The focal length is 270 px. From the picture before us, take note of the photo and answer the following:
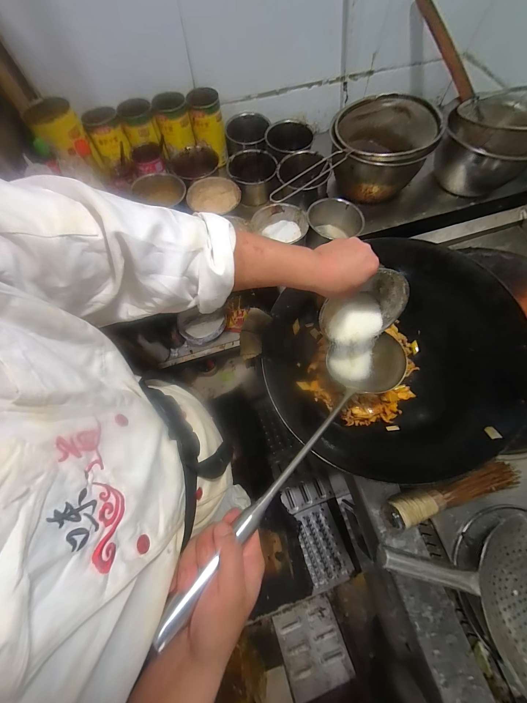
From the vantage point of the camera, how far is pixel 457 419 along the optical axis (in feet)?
1.614

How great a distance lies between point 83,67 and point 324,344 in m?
1.322

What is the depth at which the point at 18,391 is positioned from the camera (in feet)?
0.571

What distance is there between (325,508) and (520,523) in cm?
83.1

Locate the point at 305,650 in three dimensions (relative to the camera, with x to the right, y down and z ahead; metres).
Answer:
(0.168, 1.208, 1.077)

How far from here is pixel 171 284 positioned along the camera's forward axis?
29.0cm

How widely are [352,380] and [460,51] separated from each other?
4.152 feet

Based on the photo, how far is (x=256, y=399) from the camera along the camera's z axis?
4.607 ft

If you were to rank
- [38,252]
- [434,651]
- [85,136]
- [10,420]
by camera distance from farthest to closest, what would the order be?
1. [85,136]
2. [434,651]
3. [38,252]
4. [10,420]

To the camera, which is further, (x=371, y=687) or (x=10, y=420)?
(x=371, y=687)

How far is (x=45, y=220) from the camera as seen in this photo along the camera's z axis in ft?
0.704

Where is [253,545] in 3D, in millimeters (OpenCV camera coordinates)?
(-11, 207, 285)

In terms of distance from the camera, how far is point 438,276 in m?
0.553

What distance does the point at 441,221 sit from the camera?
81.0 centimetres

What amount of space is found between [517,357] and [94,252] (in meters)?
0.653

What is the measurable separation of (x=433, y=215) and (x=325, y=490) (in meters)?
1.171

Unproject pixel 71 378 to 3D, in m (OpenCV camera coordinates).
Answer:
(-0.159, 0.022, 0.220)

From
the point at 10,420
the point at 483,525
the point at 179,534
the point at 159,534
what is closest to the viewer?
the point at 10,420

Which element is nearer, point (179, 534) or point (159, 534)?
point (159, 534)

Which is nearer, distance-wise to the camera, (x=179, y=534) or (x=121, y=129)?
(x=179, y=534)

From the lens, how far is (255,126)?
0.892m

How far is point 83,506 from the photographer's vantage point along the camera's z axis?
0.640 ft

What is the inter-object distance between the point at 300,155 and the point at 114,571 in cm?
98.4
